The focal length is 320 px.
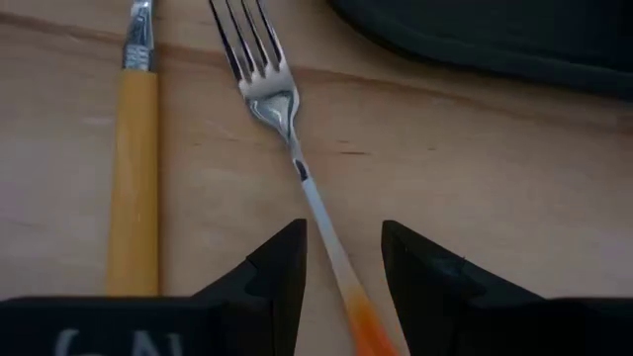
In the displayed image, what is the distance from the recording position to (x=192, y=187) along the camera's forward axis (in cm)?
12.2

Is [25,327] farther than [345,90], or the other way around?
[345,90]

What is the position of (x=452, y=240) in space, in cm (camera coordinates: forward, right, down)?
(13.2, 5.5, 2.5)

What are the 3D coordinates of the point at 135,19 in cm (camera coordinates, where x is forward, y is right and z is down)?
(11.5, -6.7, -5.9)

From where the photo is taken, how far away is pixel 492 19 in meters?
0.13

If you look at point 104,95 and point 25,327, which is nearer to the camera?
point 25,327

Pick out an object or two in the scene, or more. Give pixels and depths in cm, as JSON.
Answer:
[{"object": "fork", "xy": [272, 94], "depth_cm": 12.2}, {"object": "spoon", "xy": [134, 178], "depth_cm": 11.2}]

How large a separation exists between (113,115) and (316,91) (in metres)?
0.08

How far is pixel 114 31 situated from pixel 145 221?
2.80 inches

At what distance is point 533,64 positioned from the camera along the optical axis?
113 mm

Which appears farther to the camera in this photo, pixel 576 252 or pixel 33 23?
pixel 576 252

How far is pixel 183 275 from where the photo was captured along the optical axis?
122mm

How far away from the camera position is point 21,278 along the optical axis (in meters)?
0.12

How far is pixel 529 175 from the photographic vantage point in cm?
13.5

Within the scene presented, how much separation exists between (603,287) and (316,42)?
0.533 ft

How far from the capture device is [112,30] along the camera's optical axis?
0.12 m

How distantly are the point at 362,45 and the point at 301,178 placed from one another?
58 mm

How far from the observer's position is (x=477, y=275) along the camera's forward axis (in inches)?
2.67
